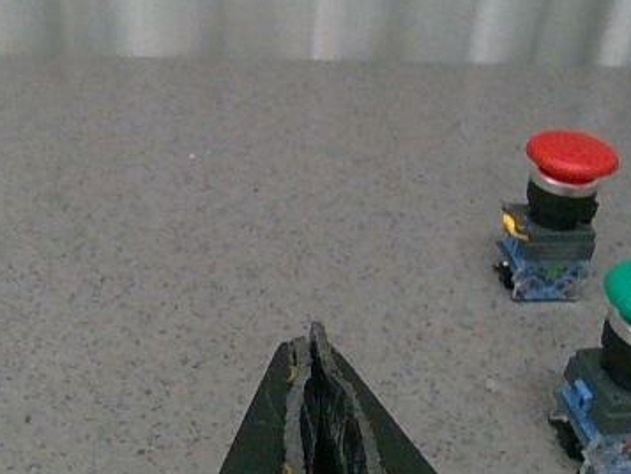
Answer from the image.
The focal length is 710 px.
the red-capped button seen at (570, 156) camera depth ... 0.30 m
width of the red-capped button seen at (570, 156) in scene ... 0.04 m
